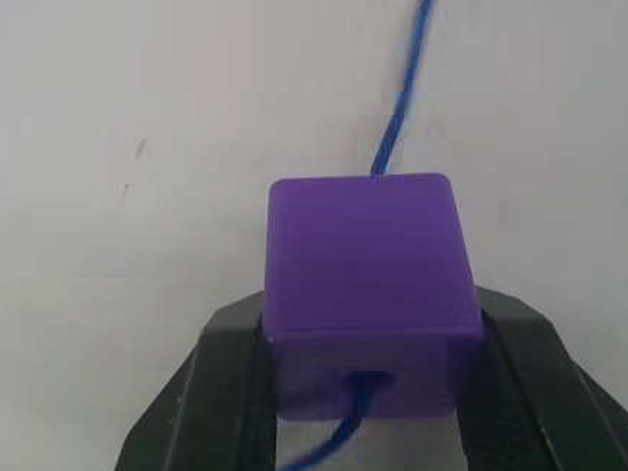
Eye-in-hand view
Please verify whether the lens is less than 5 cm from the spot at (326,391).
No.
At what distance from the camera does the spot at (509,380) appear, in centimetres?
6.6 cm.
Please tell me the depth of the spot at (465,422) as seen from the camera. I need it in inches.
3.3 in.
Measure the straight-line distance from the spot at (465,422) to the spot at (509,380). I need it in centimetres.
2.1 cm.
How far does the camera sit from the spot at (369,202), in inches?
3.5 in.
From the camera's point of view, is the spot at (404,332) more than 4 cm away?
Yes.
